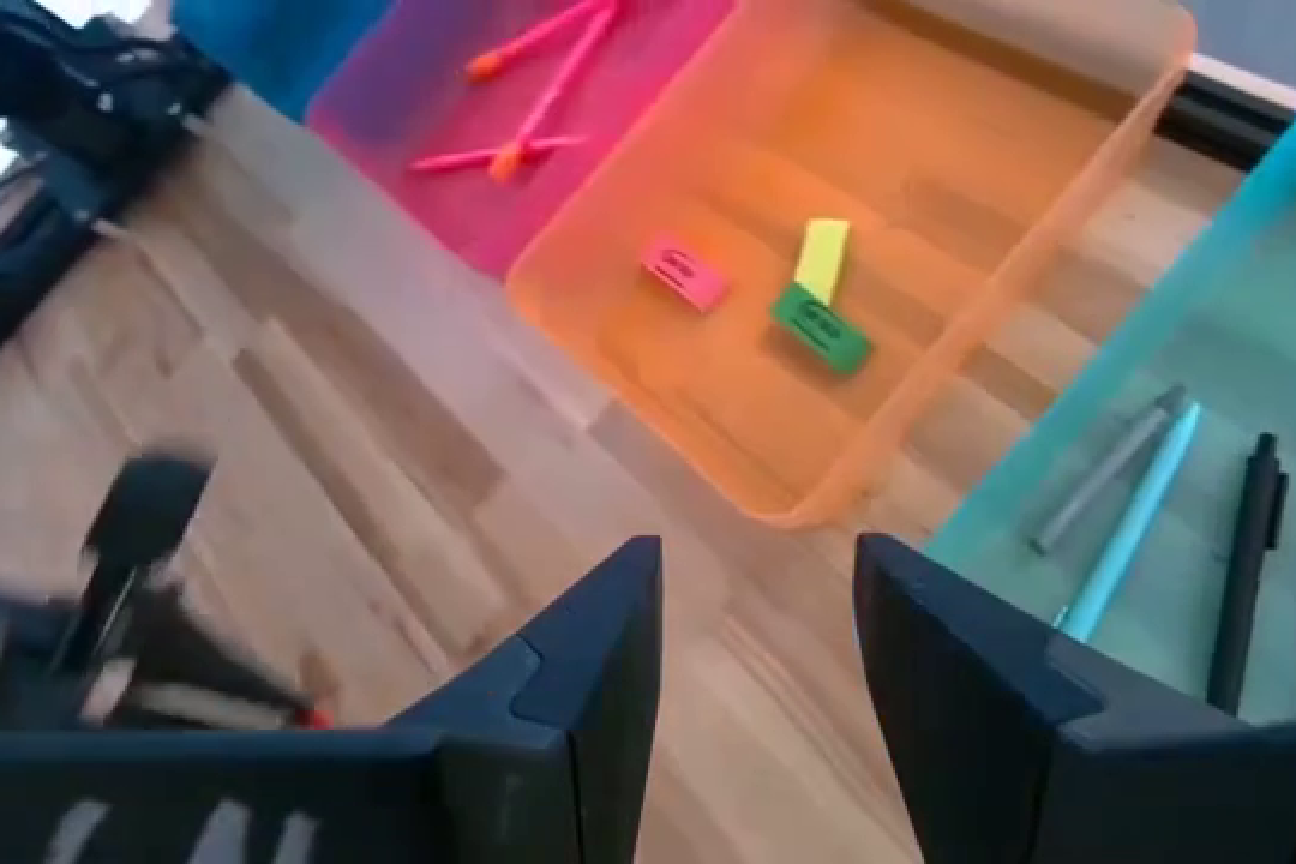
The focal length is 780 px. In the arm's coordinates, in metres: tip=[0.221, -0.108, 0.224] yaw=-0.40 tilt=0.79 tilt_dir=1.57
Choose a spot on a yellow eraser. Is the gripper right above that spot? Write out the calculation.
Yellow eraser: at (826, 238)
Spot straight below the gripper: (934, 669)
Error right in the image ≈ -0.030 m
Error up in the image ≈ 0.204 m
Image right, in the arm's axes = (cos(yaw), sin(yaw)) = (cos(-0.40), sin(-0.40)) = (0.921, -0.389)
Image up, in the arm's axes = (-sin(yaw), cos(yaw)) = (0.389, 0.921)
Move = error right × image right + error up × image up = -0.030 × (0.921, -0.389) + 0.204 × (0.389, 0.921) = (0.052, 0.200) m
Goal = tip + move = (0.221, -0.108) + (0.052, 0.200) = (0.273, 0.092) m
Distance to move = √(0.052² + 0.200²) = 0.207 m
Lined up (within 0.02 m)? 0.207 ≥ 0.02, so no
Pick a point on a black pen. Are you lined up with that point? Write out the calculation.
Black pen: at (1263, 495)
Spot straight below the gripper: (934, 669)
Error right in the image ≈ 0.126 m
Error up in the image ≈ 0.060 m
Image right, in the arm's axes = (cos(yaw), sin(yaw)) = (cos(-0.40), sin(-0.40)) = (0.921, -0.389)
Image up, in the arm's axes = (-sin(yaw), cos(yaw)) = (0.389, 0.921)
Move = error right × image right + error up × image up = 0.126 × (0.921, -0.389) + 0.060 × (0.389, 0.921) = (0.139, 0.006) m
Goal = tip + move = (0.221, -0.108) + (0.139, 0.006) = (0.360, -0.102) m
Distance to move = √(0.139² + 0.006²) = 0.139 m
Lined up (within 0.02 m)? 0.139 ≥ 0.02, so no
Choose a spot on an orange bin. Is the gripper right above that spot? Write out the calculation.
Orange bin: at (937, 121)
Spot straight below the gripper: (934, 669)
Error right in the image ≈ 0.028 m
Error up in the image ≈ 0.263 m
Image right, in the arm's axes = (cos(yaw), sin(yaw)) = (cos(-0.40), sin(-0.40)) = (0.921, -0.389)
Image up, in the arm's axes = (-sin(yaw), cos(yaw)) = (0.389, 0.921)
Move = error right × image right + error up × image up = 0.028 × (0.921, -0.389) + 0.263 × (0.389, 0.921) = (0.128, 0.231) m
Goal = tip + move = (0.221, -0.108) + (0.128, 0.231) = (0.349, 0.123) m
Distance to move = √(0.128² + 0.231²) = 0.264 m
Lined up (within 0.02 m)? 0.264 ≥ 0.02, so no
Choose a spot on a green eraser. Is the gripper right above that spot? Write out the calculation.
Green eraser: at (805, 315)
Spot straight below the gripper: (934, 669)
Error right in the image ≈ -0.042 m
Error up in the image ≈ 0.160 m
Image right, in the arm's axes = (cos(yaw), sin(yaw)) = (cos(-0.40), sin(-0.40)) = (0.921, -0.389)
Image up, in the arm's axes = (-sin(yaw), cos(yaw)) = (0.389, 0.921)
Move = error right × image right + error up × image up = -0.042 × (0.921, -0.389) + 0.160 × (0.389, 0.921) = (0.024, 0.164) m
Goal = tip + move = (0.221, -0.108) + (0.024, 0.164) = (0.245, 0.056) m
Distance to move = √(0.024² + 0.164²) = 0.166 m
Lined up (within 0.02 m)? 0.166 ≥ 0.02, so no
